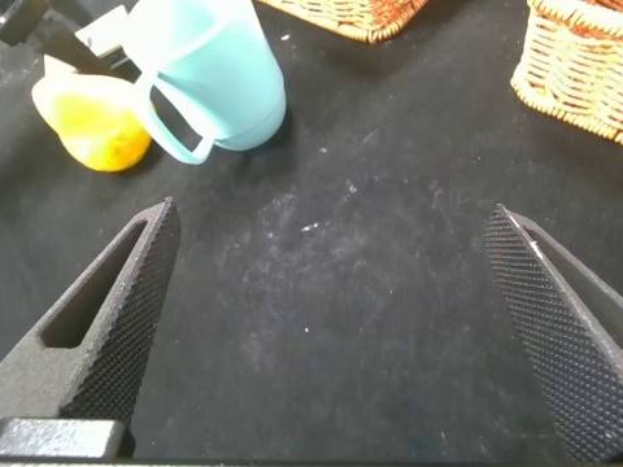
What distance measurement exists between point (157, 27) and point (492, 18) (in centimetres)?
22.4

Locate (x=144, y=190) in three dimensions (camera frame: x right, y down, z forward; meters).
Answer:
(-0.129, -0.034, 0.323)

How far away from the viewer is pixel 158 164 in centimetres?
33.2

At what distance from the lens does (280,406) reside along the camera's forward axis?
223 mm

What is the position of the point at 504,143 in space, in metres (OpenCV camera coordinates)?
(0.113, -0.053, 0.250)

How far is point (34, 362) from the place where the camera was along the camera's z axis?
0.241ft

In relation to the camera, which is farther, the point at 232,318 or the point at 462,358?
the point at 232,318

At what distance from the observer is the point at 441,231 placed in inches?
9.38

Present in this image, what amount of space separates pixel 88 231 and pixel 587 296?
0.33 m

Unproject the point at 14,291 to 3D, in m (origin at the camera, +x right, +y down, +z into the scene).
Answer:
(-0.231, 0.045, 0.319)

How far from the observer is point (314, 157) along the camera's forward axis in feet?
0.94

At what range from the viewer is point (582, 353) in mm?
82

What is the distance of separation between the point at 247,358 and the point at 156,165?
17.8 cm

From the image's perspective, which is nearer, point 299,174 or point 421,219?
point 421,219

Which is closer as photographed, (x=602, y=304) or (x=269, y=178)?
(x=602, y=304)

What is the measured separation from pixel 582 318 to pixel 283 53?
0.32 meters

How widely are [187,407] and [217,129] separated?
6.88 inches

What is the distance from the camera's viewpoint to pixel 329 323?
235mm

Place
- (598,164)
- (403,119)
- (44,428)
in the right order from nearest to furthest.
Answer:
(44,428) → (598,164) → (403,119)

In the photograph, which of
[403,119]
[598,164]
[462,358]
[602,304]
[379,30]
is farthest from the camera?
[379,30]

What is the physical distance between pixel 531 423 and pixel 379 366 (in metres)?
0.07

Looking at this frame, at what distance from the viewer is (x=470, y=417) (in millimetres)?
195

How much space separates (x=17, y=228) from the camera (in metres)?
0.35
